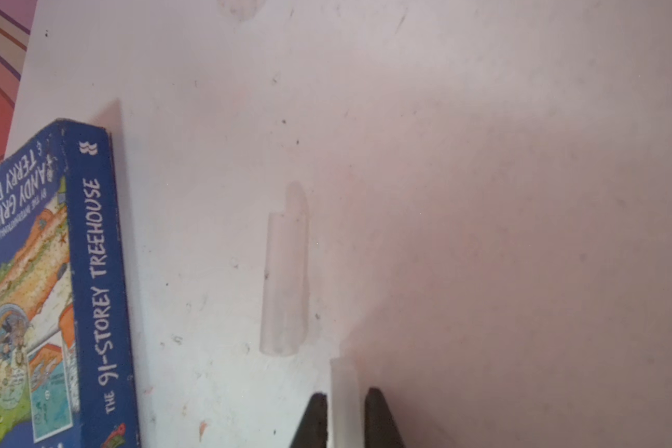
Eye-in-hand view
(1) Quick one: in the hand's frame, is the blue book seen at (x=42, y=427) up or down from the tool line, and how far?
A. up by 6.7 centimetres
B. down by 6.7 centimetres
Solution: B. down by 6.7 centimetres
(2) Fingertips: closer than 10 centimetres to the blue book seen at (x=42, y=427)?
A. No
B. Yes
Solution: A. No
